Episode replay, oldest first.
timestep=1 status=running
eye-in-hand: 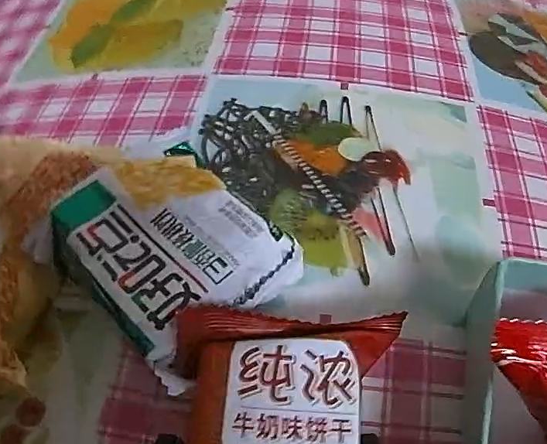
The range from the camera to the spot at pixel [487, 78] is 0.219 m.
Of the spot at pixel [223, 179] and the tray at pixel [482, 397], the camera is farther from the spot at pixel [223, 179].
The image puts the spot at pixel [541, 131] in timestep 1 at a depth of 0.198 m.
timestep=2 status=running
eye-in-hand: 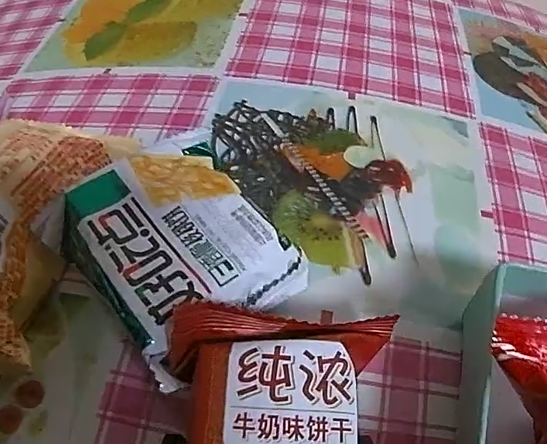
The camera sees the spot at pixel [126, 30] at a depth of 0.255 m.
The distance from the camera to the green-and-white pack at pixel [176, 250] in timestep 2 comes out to 0.128 m.
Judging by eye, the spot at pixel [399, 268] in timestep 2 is 0.159 m from the camera.
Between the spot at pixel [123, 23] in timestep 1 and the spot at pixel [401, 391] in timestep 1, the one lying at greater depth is the spot at pixel [123, 23] in timestep 1.
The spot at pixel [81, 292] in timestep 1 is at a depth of 0.150 m.
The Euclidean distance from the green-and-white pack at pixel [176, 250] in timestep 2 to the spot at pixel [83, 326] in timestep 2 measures 0.044 m.
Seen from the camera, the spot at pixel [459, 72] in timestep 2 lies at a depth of 0.238 m.
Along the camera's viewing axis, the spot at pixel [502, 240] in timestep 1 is 0.161 m out.
